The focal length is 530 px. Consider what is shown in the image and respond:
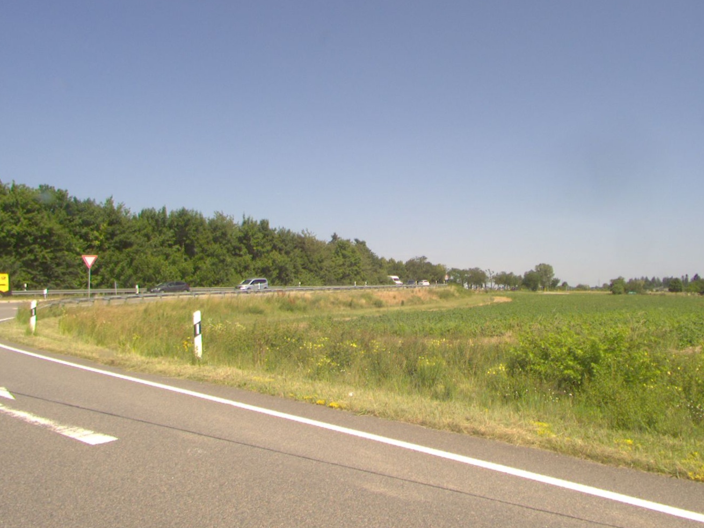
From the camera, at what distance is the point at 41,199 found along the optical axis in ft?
169

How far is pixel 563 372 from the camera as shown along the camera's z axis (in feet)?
27.8

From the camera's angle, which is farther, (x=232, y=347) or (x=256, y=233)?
(x=256, y=233)

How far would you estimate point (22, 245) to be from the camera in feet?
163

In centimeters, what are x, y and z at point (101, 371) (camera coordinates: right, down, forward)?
(-438, 181, 937)

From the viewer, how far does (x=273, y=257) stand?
74144mm

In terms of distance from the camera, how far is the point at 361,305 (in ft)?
204

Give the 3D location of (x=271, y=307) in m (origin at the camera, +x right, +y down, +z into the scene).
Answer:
(-7.19, 3.80, 47.82)

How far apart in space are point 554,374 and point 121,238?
5529 centimetres

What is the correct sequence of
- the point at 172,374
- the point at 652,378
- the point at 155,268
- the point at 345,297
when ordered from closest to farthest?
the point at 652,378
the point at 172,374
the point at 155,268
the point at 345,297

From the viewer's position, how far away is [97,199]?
5777 centimetres

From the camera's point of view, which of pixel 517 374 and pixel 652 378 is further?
pixel 517 374

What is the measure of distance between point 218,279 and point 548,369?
6140 cm

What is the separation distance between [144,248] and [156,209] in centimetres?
757

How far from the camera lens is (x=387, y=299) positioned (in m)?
70.8

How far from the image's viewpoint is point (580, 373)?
791 centimetres

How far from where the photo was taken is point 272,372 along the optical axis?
11.1 m

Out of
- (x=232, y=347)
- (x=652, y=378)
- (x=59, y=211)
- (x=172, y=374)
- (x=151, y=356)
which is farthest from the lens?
(x=59, y=211)

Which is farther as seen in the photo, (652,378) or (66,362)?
(66,362)

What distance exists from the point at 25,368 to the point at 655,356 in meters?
11.0

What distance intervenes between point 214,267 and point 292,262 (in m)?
16.6

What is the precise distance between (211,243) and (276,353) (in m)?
60.0

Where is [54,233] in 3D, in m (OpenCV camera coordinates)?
(-27.96, -2.77, 50.84)
